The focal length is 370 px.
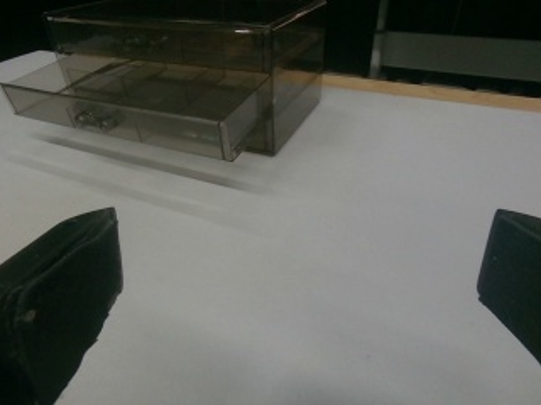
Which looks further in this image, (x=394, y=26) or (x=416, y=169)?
(x=394, y=26)

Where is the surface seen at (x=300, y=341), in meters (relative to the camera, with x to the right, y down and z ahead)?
(0.014, 0.068, 0.180)

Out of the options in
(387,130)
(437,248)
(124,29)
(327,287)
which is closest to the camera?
(327,287)

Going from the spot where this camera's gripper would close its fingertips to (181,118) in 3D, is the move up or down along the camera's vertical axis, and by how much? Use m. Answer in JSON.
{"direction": "up", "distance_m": 0.062}

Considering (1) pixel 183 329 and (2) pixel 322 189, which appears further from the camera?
(2) pixel 322 189

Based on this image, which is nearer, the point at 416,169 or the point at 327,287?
the point at 327,287

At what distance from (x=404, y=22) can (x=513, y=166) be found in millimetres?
1615

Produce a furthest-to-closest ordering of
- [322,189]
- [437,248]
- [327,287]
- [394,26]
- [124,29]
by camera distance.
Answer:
[394,26] → [124,29] → [322,189] → [437,248] → [327,287]

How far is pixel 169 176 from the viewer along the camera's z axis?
0.30 metres

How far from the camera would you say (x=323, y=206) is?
26.4cm

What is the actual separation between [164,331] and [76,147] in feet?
0.77

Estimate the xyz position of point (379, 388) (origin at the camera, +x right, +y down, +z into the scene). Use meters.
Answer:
(0.048, 0.082, 0.161)

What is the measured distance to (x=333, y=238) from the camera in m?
0.24

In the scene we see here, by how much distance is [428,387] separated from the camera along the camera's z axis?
0.530 ft

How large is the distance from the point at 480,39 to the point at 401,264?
68.31 inches

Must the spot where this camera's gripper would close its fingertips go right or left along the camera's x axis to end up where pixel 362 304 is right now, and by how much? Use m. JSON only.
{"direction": "right", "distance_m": 0.043}

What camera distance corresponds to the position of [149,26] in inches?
11.48

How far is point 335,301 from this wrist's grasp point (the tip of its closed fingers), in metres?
0.10

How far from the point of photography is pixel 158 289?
207 mm

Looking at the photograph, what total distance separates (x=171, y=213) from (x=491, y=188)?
23.6cm

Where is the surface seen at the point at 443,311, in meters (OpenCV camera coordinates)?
(0.090, 0.057, 0.193)

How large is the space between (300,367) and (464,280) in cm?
10.8

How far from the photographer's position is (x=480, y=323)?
0.19 metres

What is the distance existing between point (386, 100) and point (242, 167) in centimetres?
19.8

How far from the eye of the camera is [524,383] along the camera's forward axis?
16.3cm

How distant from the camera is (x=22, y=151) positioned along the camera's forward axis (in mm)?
339

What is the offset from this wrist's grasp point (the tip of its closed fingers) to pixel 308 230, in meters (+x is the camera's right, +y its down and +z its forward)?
(0.019, 0.012, 0.132)
